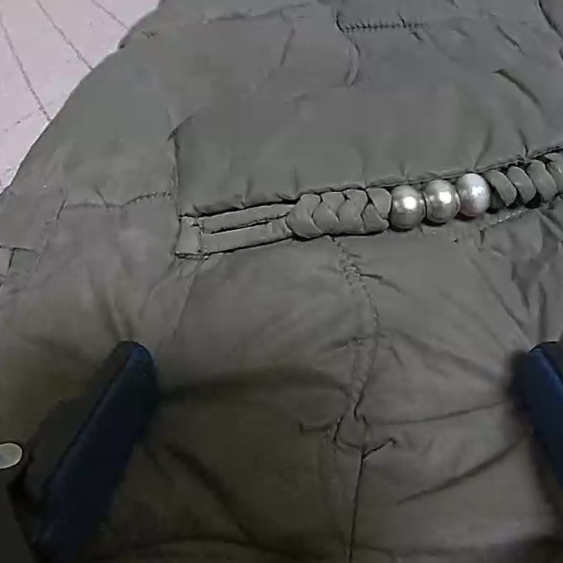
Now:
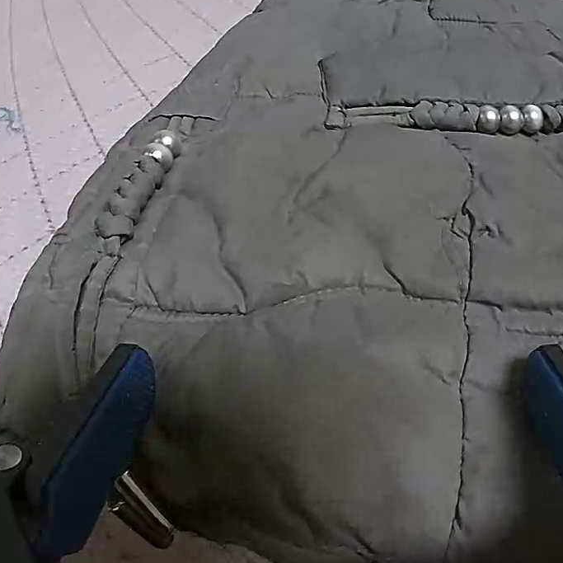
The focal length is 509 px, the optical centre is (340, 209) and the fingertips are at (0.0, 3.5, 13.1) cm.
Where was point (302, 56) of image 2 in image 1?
[152, 127]
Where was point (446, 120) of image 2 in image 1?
[340, 224]
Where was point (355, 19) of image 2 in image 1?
[231, 50]
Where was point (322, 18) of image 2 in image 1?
[187, 55]
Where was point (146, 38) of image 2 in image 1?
[16, 88]
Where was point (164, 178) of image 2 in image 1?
out of view
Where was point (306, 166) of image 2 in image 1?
[143, 332]
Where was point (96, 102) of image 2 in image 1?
out of view
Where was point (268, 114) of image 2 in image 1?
[101, 237]
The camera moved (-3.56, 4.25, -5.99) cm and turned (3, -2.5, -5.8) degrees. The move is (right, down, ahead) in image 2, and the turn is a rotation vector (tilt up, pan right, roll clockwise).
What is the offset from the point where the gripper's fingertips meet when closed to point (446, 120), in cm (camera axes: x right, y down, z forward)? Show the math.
Same point in image 1: (340, 224)
Lens distortion: small
With the camera's turn undone = (340, 224) rotated by (-3, 2.5, 5.8) degrees = (359, 252)
Parallax in y = 252 - 120 = 132 px
Pixels from centre = 252 - 209 = 43 px
Depth = (focal length × move down - pixels from centre × move ahead) / parallax = (509 × 4.25 - 43 × (-5.99)) / 132 = (2163.25 - (-257.57)) / 132 = 2420.82 / 132 = 18.3 cm
Right of the camera = (x - centre x) × depth / focal length = (446 - 340) × 18.3 / 509 = 3.8 cm
Down from the camera = (y - centre y) × depth / focal length = (120 - 209) × 18.3 / 509 = -3.2 cm
Offset = (right, down, depth) - fingertips = (3.8, -3.2, 18.3) - (0.0, 3.5, 13.1) = (3.8, -6.7, 5.2) cm
Is that point where the fingertips would close? no
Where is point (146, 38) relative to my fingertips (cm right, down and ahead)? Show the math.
Same point in image 1: (16, 88)
Lens distortion: too large to triangulate
Depth by eye ≈ 31.0 cm
Right of the camera ≈ -13.1 cm
Down from the camera ≈ -11.5 cm
Offset = (right, down, depth) - fingertips = (-13.1, -11.5, 31.0) - (0.0, 3.5, 13.1) = (-13.1, -15.0, 17.9) cm
Is that point where the fingertips would close? no
